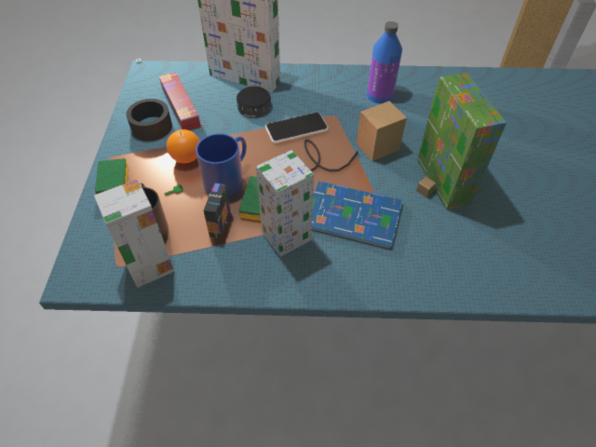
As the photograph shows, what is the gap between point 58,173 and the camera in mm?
2108

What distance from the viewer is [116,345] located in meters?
1.639

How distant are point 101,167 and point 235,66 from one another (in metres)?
0.430

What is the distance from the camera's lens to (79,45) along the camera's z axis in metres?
2.686

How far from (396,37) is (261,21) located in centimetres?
31.2

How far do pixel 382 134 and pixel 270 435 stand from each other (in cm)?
93.8

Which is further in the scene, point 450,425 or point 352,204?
point 450,425

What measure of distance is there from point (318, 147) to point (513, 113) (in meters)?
0.504

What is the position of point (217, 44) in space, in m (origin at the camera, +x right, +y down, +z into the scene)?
(-0.201, -0.447, 1.245)

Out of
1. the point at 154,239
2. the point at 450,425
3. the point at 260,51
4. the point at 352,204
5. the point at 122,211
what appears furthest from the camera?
the point at 450,425

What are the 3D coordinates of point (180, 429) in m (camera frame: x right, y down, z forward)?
(-0.348, 0.610, 1.477)

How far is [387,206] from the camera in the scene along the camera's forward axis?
104.4 cm

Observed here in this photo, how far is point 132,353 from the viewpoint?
1.621 m

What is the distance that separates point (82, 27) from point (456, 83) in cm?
251.7

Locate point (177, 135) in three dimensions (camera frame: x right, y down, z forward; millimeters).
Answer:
(-263, -192, 1091)

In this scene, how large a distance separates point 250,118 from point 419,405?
0.992 metres

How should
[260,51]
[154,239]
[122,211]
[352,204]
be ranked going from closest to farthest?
[122,211]
[154,239]
[352,204]
[260,51]

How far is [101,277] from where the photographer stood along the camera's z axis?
951mm

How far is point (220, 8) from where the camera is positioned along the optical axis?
1163 mm

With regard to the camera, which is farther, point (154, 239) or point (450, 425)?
point (450, 425)

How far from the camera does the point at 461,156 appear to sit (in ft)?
3.105

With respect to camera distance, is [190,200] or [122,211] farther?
[190,200]

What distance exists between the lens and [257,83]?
128.8 centimetres
